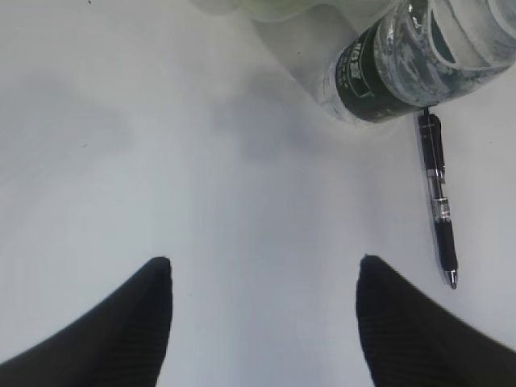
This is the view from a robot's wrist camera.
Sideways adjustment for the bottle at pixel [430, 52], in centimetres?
7.6 right
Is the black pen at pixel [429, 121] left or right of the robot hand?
right
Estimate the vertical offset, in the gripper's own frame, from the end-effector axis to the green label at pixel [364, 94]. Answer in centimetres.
3.4 up
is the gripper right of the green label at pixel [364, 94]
no
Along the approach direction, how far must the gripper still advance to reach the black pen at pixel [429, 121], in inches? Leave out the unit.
8.0
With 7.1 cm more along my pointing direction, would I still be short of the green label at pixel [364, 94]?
yes
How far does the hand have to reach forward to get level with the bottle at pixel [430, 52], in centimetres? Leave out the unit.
9.2
